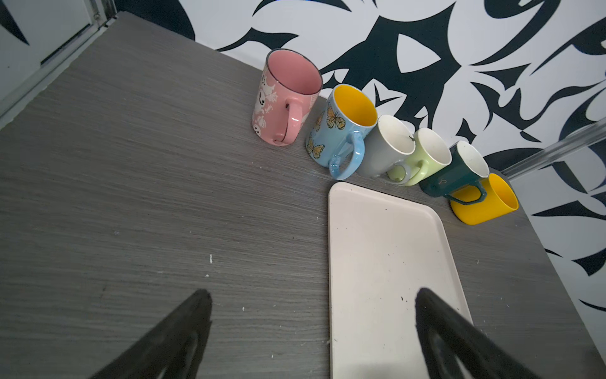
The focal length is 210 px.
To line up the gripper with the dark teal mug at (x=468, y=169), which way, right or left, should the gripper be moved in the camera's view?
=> right
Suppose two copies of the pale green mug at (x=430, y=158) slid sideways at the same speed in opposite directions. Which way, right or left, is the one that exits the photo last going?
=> left
